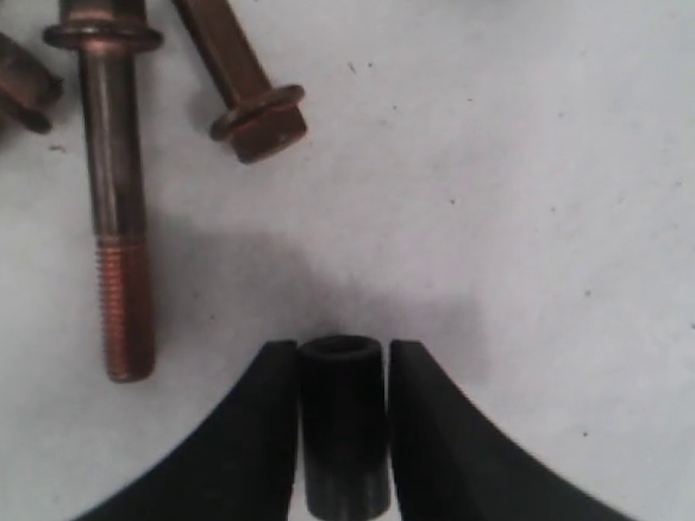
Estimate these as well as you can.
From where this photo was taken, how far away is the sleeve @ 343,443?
4.2in
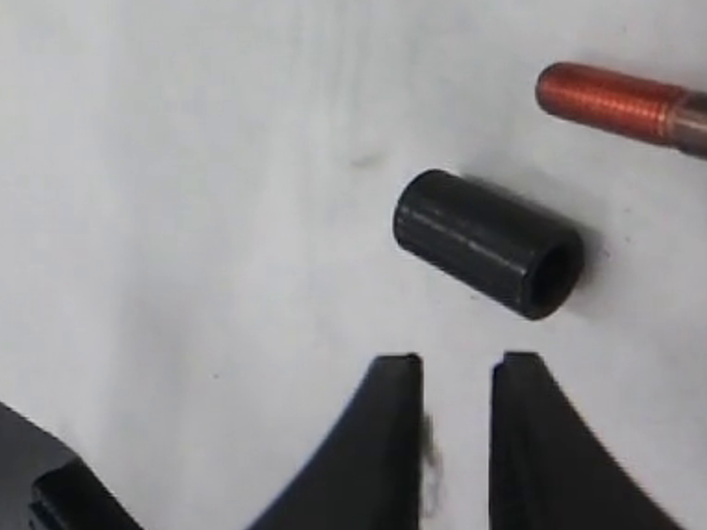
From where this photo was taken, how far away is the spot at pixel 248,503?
11.3in
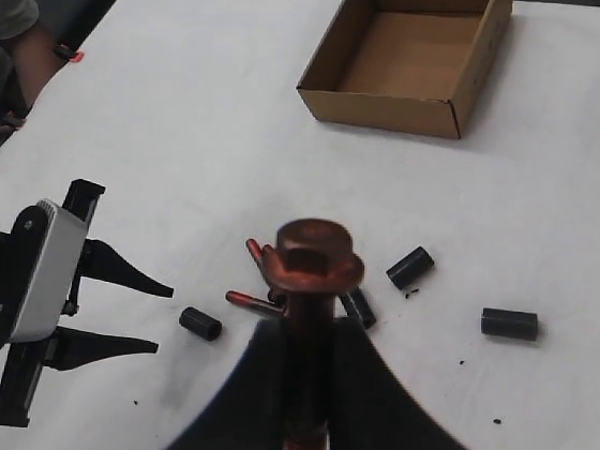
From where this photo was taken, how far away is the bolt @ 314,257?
3.7in
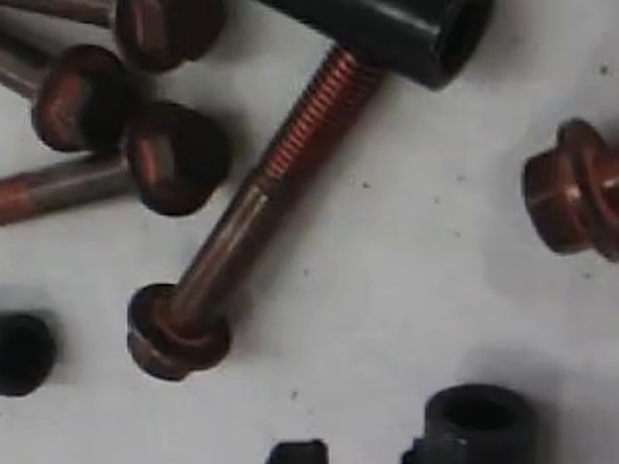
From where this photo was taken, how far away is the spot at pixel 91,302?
8.0in
